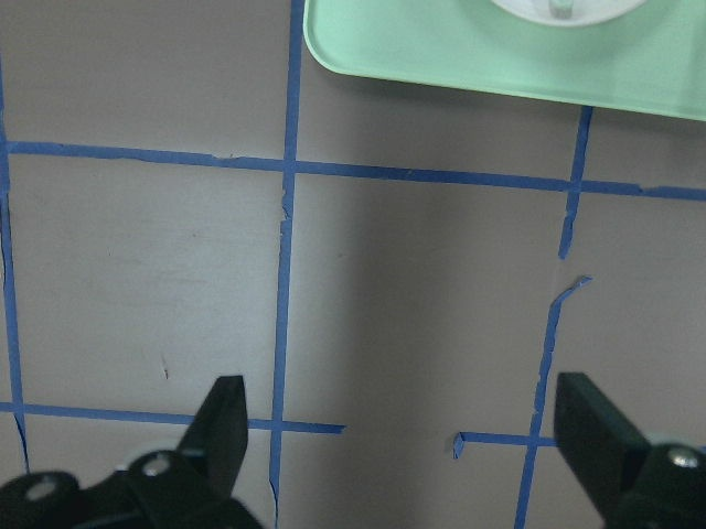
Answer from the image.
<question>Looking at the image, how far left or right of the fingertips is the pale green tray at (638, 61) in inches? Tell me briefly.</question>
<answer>Maybe 7.8 inches to the right.</answer>
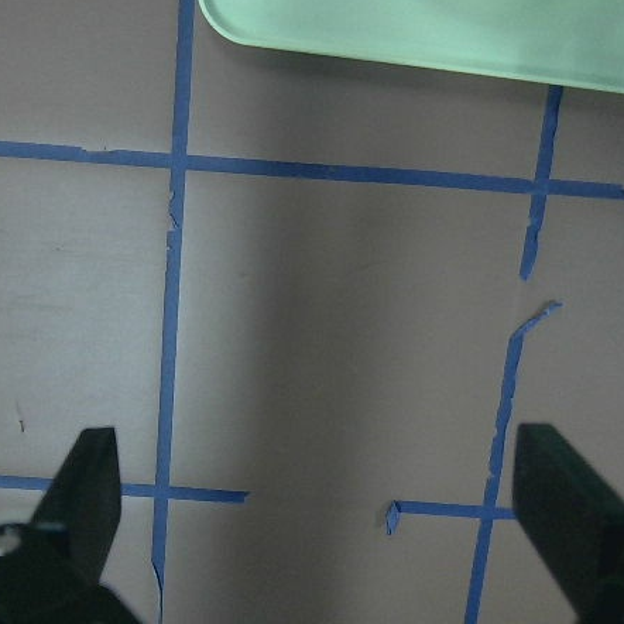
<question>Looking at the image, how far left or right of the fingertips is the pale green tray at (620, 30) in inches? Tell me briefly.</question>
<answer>Maybe 7.9 inches to the right.</answer>
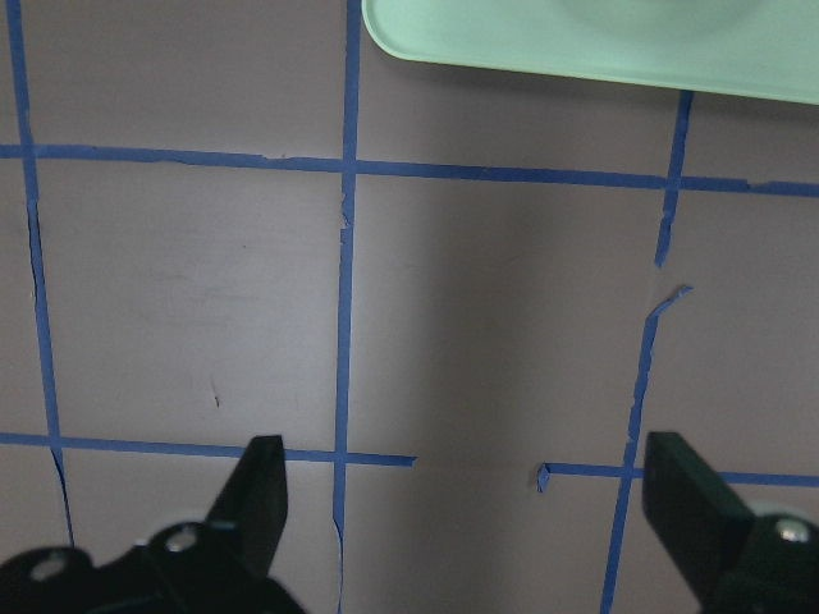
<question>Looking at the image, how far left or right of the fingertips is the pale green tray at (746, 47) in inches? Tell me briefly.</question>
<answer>Maybe 8.1 inches to the right.</answer>
